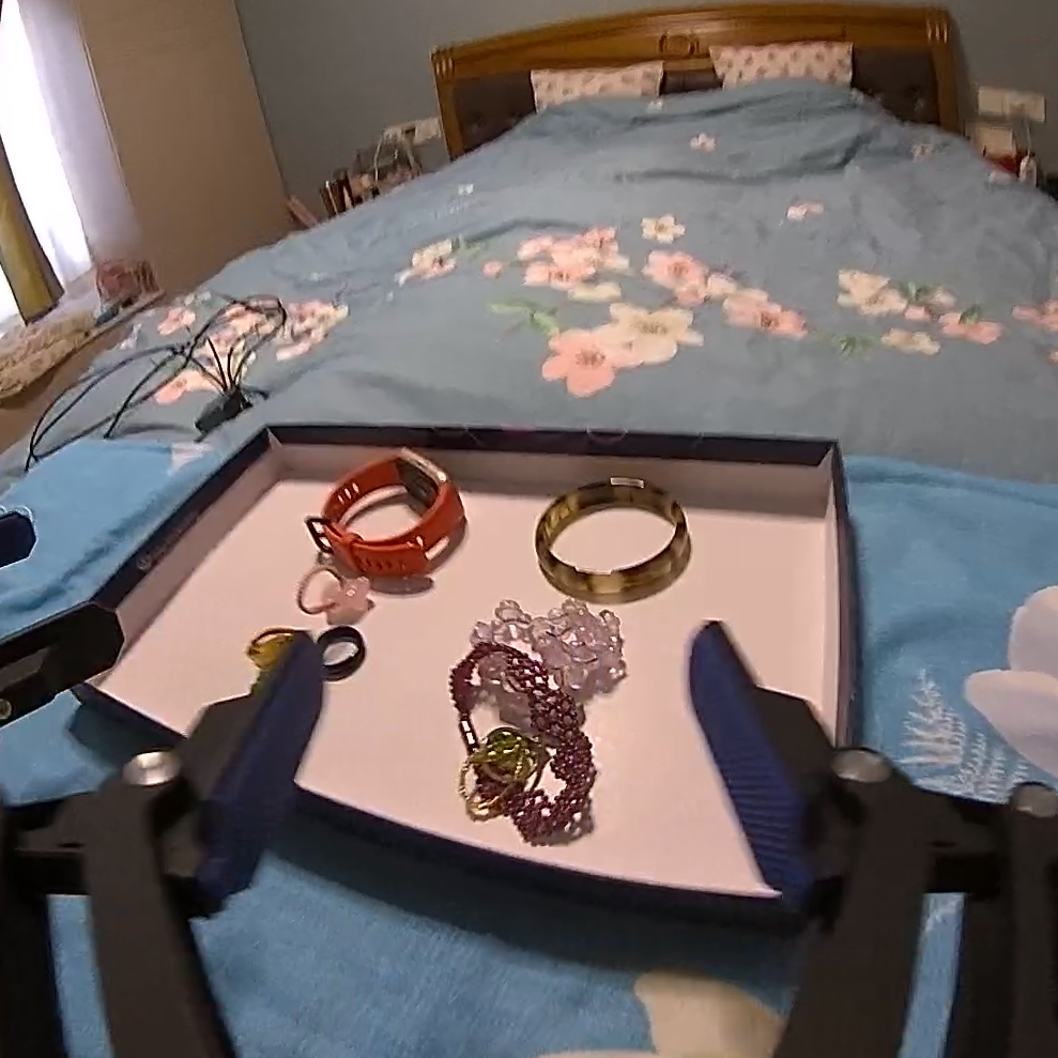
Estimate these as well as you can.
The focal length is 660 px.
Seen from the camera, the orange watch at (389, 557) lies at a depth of 27 centimetres.
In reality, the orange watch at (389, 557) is 6 centimetres wide.
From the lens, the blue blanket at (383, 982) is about 14 centimetres away.
